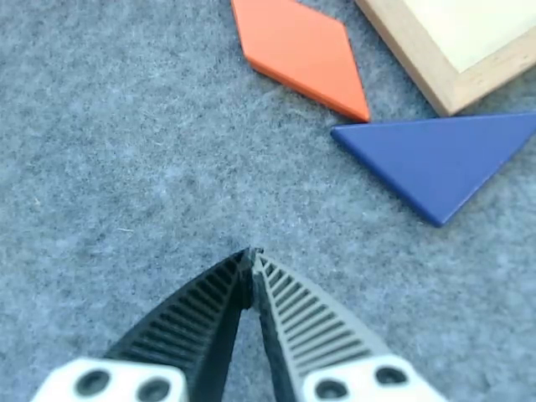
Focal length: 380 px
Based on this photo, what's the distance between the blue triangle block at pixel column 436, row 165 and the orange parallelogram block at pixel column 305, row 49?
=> 2.3 in
